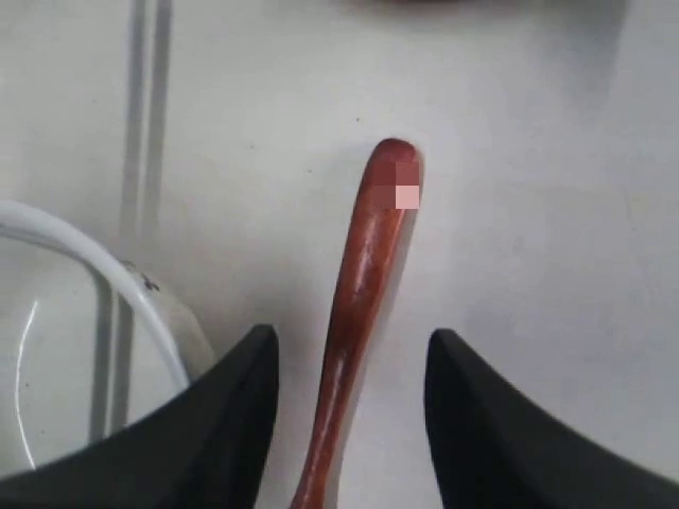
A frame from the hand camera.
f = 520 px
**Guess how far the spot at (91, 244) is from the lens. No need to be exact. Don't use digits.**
One hundred eighteen millimetres.

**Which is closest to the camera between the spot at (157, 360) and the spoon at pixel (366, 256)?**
The spoon at pixel (366, 256).

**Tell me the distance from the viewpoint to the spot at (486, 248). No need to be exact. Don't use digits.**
One hundred forty-six millimetres.

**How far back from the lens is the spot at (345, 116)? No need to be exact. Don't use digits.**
One hundred fifty-seven millimetres.

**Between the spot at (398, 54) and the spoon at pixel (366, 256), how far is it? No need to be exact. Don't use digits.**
Sixty millimetres.

